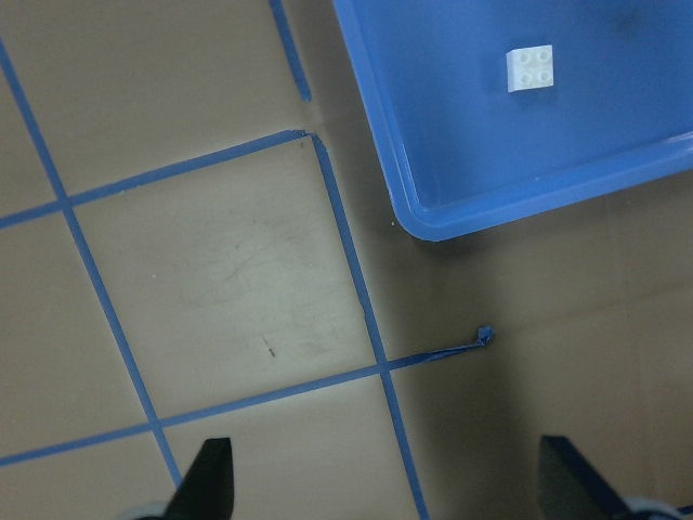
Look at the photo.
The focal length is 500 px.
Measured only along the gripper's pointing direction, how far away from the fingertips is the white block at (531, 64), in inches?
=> approximately 10.7 in
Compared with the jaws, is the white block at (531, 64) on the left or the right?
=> right
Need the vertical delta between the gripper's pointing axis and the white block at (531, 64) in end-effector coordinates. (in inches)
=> up by 7.6 in
